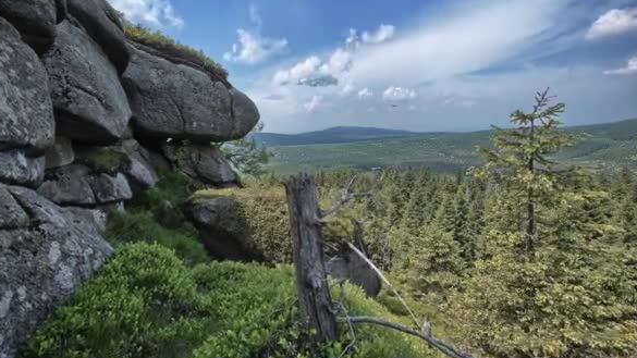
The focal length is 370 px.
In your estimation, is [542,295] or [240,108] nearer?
[542,295]

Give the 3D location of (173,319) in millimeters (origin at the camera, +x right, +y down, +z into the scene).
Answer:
(-2248, 2176, 5763)

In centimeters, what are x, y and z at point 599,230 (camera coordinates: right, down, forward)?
(1100, 200, 1475)

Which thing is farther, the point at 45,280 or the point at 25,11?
the point at 25,11

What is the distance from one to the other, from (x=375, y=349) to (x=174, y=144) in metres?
14.3

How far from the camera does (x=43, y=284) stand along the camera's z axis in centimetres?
510

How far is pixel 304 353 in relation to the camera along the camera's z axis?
4.24m

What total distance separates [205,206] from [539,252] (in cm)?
1288

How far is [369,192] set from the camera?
342cm

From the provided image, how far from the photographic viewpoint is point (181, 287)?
6.53m

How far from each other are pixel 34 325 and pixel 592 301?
1740 centimetres

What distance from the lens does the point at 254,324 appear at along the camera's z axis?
4.68m

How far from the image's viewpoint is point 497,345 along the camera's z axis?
1473 centimetres

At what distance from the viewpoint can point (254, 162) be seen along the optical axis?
24.3 m

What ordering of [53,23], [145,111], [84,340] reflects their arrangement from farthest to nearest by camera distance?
[145,111]
[53,23]
[84,340]

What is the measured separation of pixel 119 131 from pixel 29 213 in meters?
5.23

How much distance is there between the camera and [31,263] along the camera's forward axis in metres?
5.02

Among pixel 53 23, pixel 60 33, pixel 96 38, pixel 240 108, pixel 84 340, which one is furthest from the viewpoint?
pixel 240 108

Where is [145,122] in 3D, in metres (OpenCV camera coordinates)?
(-6.54, -2.14, 13.99)

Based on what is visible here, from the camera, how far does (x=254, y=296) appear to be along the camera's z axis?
6.76 meters

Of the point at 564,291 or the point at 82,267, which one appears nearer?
the point at 82,267

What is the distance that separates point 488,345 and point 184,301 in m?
14.3

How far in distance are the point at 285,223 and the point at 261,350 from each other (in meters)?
7.93
